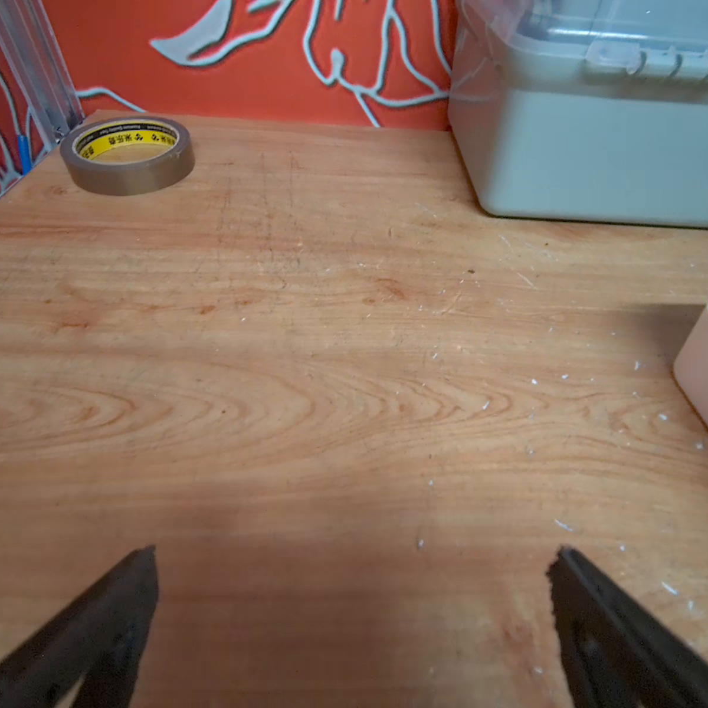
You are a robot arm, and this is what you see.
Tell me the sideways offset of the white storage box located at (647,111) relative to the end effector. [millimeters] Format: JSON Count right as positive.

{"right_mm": 183}

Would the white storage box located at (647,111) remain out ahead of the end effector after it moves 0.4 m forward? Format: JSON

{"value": false}

